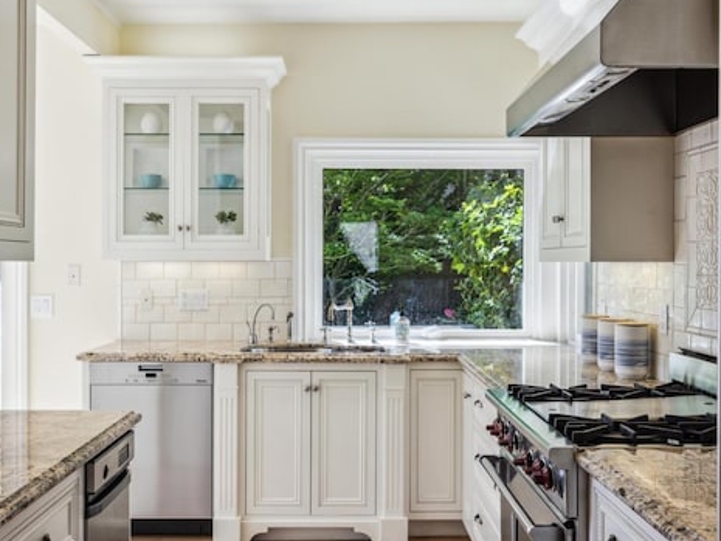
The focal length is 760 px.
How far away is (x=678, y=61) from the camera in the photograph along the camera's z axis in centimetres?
150

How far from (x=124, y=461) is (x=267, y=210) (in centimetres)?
202

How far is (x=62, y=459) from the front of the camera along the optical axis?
1.76 meters

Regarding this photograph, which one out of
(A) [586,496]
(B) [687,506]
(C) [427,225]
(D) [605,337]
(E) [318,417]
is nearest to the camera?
(B) [687,506]

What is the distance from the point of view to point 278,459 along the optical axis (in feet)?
12.1

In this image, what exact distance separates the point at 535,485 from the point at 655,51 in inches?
46.6

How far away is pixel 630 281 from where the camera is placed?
3297mm

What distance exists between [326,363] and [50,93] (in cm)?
224

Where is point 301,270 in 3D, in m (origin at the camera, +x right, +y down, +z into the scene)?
(-0.33, 0.00, 4.29)

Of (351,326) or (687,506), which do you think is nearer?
(687,506)

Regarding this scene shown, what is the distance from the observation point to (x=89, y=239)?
14.0 feet

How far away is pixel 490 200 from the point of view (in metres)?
4.40

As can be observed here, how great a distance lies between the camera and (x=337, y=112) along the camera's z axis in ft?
14.0

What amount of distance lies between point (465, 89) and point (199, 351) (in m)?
2.07

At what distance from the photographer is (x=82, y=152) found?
4.24m

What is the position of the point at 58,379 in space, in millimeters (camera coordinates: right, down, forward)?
(-1728, 620, 4309)

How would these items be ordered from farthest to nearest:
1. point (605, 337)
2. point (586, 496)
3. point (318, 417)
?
point (318, 417) > point (605, 337) > point (586, 496)

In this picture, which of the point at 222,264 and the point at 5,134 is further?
the point at 222,264

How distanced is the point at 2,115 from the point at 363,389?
216cm

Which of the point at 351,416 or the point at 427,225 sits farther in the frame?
the point at 427,225

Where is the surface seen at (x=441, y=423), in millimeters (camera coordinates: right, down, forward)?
(392, 747, 3708)

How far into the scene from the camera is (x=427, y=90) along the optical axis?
168 inches

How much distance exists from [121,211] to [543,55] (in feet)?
7.92
